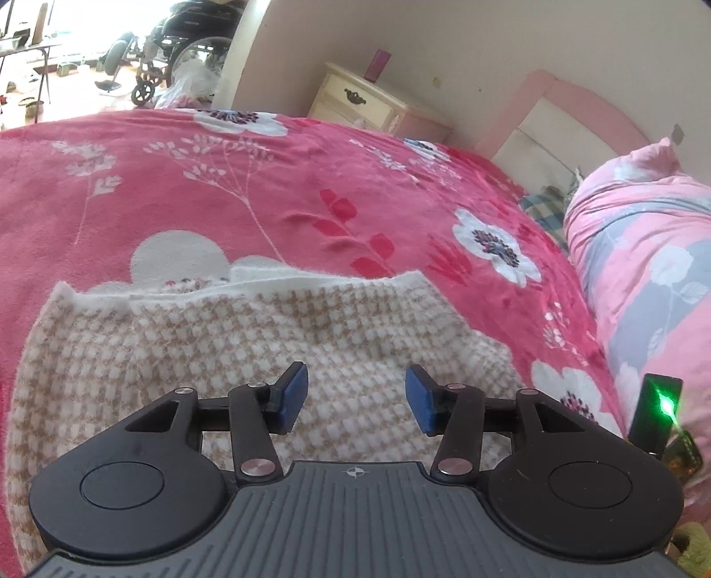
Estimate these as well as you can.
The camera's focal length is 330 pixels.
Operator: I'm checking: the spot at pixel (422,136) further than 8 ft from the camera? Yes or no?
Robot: No
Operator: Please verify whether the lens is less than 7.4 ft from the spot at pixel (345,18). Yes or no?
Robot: Yes
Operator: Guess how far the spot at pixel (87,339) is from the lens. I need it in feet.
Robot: The spot at pixel (87,339) sits about 0.6 ft away.
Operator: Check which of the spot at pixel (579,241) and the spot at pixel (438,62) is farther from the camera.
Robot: the spot at pixel (438,62)
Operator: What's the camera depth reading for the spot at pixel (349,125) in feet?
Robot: It's roughly 4.3 ft from the lens.
